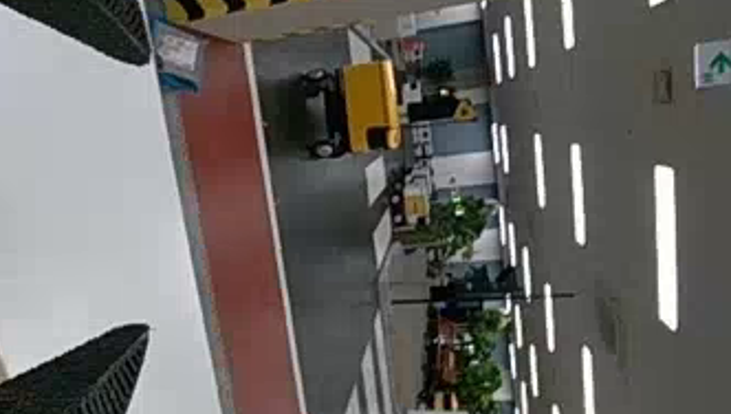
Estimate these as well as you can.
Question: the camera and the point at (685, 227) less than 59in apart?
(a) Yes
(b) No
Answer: b

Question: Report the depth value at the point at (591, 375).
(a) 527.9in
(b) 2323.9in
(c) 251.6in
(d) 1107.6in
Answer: c

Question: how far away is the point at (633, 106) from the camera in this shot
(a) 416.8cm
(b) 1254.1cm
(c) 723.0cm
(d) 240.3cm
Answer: a

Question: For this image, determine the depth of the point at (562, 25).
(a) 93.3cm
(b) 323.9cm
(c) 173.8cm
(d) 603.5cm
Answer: d

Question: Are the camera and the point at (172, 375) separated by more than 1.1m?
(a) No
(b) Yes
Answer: a

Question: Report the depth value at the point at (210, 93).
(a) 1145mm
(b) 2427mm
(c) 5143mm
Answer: b

